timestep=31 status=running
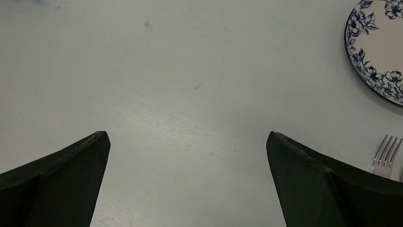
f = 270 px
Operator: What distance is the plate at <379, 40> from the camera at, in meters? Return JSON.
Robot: {"estimate_m": 0.42}
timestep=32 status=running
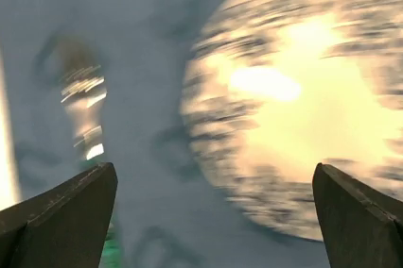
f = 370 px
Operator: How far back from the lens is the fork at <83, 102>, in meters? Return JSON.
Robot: {"estimate_m": 0.31}
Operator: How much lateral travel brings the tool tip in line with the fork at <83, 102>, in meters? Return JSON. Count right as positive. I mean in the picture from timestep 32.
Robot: {"right_m": -0.11}
